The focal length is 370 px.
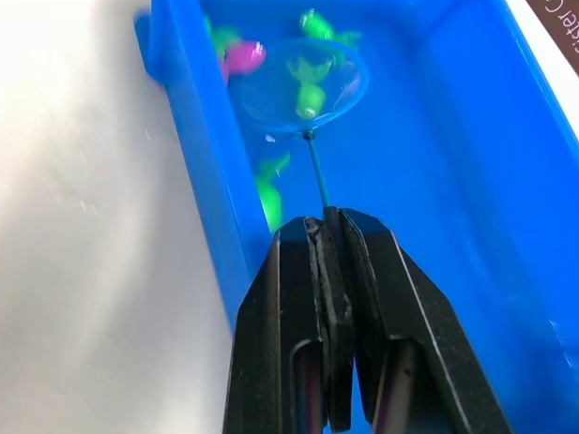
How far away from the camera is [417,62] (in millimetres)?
269

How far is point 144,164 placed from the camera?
0.601 ft

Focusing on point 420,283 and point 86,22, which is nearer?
point 420,283

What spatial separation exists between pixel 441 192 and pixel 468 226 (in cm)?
2.9

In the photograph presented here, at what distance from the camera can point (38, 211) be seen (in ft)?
0.523

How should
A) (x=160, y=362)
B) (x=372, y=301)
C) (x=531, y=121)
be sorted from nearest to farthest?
(x=372, y=301) < (x=160, y=362) < (x=531, y=121)

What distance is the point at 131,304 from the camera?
0.160m

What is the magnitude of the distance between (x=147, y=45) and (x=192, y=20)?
0.070m

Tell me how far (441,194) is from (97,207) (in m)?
0.205

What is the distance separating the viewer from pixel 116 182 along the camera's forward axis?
0.577 ft

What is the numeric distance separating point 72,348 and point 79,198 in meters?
0.065

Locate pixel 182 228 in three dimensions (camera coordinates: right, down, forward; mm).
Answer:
(-52, 5, 179)

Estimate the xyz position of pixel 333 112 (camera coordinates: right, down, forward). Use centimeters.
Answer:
(2.1, -5.0, 17.6)

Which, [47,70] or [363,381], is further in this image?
[47,70]

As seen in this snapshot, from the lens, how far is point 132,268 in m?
0.166

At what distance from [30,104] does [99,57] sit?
0.142 ft

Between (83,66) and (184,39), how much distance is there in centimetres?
9.7

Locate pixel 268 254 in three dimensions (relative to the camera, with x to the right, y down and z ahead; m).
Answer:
(-0.004, 0.007, 0.072)

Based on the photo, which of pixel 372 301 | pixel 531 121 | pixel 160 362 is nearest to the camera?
pixel 372 301

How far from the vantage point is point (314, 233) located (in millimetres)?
80

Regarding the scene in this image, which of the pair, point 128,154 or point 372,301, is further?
point 128,154

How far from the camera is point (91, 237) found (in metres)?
0.164

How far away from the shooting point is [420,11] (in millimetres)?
253
